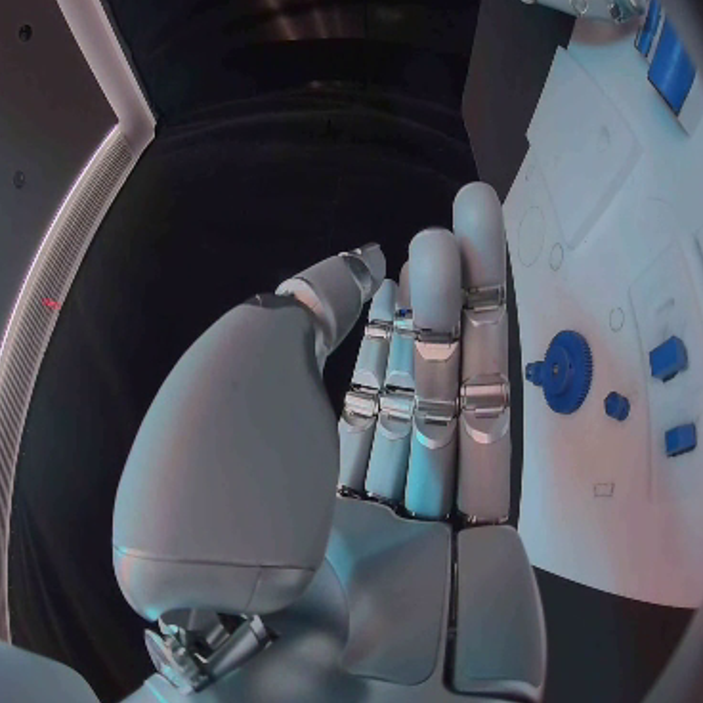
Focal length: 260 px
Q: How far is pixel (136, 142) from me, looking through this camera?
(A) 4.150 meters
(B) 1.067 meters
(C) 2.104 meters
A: (B)
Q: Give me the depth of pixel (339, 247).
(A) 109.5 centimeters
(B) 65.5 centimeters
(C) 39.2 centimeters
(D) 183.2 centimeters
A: (B)
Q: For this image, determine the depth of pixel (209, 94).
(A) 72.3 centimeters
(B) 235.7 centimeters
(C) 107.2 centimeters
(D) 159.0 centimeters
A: (C)
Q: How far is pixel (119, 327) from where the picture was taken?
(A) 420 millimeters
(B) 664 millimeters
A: (B)
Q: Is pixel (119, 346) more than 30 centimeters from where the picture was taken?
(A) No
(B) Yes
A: (B)
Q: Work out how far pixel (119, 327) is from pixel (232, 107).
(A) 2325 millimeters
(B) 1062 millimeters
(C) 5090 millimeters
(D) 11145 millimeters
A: (B)
